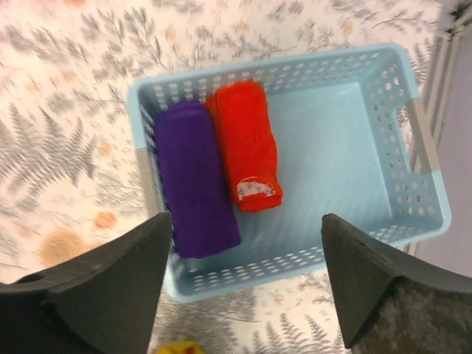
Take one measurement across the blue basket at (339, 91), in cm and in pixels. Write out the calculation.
Physical span: about 21.2 cm
Edge pixels: (266, 60), (312, 270)
Apparent span = sqrt((312 - 266)^2 + (270 - 60)^2) = 215 px
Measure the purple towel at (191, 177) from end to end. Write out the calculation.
Physical span: about 14.9 cm
Edge pixels: (174, 105), (210, 254)
Apparent span = sqrt((210 - 174)^2 + (254 - 105)^2) = 153 px
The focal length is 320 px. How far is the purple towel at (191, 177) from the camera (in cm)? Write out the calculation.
Distance from the camera = focal length * physical span / apparent span = 320 * 14.9 / 153 = 31.2 cm
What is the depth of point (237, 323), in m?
0.369
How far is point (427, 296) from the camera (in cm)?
6.2
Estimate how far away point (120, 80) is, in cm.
37.6
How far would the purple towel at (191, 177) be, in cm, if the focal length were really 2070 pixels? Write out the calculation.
Distance from the camera = focal length * physical span / apparent span = 2070 * 14.9 / 153 = 201.6 cm
